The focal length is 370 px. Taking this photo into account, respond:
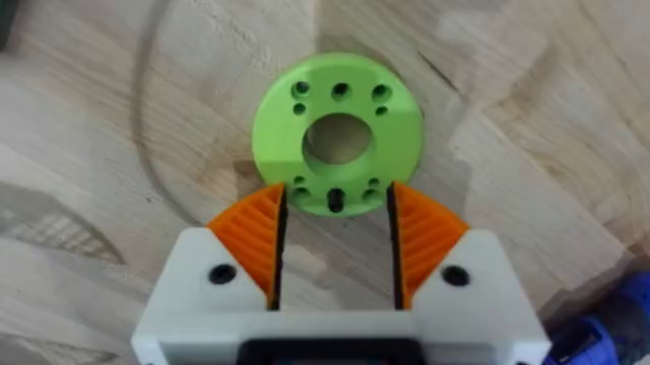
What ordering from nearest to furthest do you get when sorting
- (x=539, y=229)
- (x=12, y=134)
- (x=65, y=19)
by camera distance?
(x=65, y=19)
(x=12, y=134)
(x=539, y=229)

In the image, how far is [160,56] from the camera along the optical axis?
0.614 feet

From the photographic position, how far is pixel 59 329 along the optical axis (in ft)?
0.913

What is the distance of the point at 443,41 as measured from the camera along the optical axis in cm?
18.6

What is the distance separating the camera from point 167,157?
0.213 meters

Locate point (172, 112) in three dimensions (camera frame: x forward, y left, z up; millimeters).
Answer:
(201, 85, 35)

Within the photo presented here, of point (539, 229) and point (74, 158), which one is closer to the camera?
point (74, 158)

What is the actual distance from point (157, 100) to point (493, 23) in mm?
176

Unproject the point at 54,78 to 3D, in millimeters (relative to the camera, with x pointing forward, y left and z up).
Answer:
(191, 142, 51)

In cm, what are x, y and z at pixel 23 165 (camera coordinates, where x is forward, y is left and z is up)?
(21.4, 17.6, 0.7)

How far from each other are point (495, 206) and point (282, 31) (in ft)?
0.534

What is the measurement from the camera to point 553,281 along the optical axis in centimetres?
26.3

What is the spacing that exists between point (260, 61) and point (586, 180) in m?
0.204

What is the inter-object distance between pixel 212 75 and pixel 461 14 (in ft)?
0.419

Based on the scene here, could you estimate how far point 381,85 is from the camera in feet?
0.596

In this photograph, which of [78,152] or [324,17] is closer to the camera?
[324,17]

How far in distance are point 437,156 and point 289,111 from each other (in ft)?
0.299

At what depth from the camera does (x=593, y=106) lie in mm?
203

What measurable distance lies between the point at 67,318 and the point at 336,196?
9.09 inches

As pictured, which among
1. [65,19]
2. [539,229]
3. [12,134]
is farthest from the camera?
[539,229]

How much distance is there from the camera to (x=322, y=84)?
174mm

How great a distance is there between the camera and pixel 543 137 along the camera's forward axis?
211 mm

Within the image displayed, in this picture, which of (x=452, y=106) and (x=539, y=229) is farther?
(x=539, y=229)
